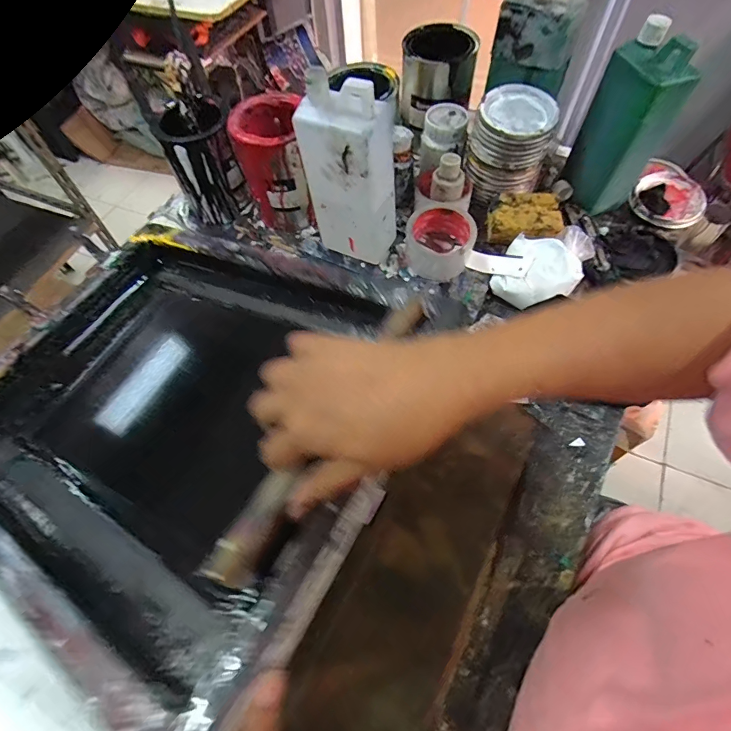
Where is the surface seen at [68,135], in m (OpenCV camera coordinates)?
(-1.520, -1.179, 2.101)

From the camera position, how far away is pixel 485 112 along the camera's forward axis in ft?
1.749

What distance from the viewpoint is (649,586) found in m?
0.273

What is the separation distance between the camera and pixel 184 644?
0.307 m

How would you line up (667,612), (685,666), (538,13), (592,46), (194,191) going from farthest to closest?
(592,46) > (194,191) > (538,13) > (667,612) > (685,666)

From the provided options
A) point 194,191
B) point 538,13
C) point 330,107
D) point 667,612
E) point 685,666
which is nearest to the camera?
point 685,666

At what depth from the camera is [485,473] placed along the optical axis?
0.544m

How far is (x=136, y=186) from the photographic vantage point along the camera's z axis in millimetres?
2081

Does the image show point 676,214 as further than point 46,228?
No

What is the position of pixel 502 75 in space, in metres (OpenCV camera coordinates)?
(0.193, -0.408, 0.579)

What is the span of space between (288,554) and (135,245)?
0.515 metres

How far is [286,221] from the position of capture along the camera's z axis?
625 millimetres

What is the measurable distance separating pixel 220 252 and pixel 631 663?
21.94 inches

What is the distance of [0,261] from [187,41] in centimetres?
92.1

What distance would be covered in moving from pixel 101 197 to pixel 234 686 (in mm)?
2404

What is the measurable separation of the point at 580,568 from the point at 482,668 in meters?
0.140

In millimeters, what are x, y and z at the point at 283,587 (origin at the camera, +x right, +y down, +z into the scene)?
(-57, 155, 286)

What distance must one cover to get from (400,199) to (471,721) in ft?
2.044

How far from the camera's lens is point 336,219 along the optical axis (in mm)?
539

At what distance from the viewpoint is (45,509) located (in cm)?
41.2

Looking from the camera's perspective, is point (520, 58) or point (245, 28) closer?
point (520, 58)

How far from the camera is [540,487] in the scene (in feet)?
1.448

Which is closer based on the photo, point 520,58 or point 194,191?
point 520,58
